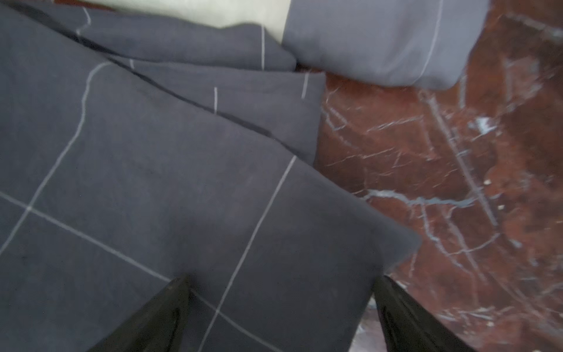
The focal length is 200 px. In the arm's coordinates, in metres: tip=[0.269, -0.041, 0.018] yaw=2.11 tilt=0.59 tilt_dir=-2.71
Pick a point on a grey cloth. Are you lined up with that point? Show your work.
Grey cloth: pixel (382, 42)
Spot straight below the gripper: (280, 284)
Gap right in the picture ≈ 0.052 m
Gap up in the picture ≈ 0.114 m
Picture right, in the arm's axes = (cos(yaw), sin(yaw)) = (cos(2.11), sin(2.11)) = (-0.513, 0.858)
Picture up, in the arm's axes = (-sin(yaw), cos(yaw)) = (-0.858, -0.513)
Move = gap right × picture right + gap up × picture up = 0.052 × (-0.513, 0.858) + 0.114 × (-0.858, -0.513) = (-0.124, -0.014) m
Target = tip + move = (0.269, -0.041) + (-0.124, -0.014) = (0.145, -0.055) m
Distance to move = √((-0.124)² + (-0.014)²) = 0.125 m
Lined up (within 0.02 m)? 0.125 ≥ 0.02, so no
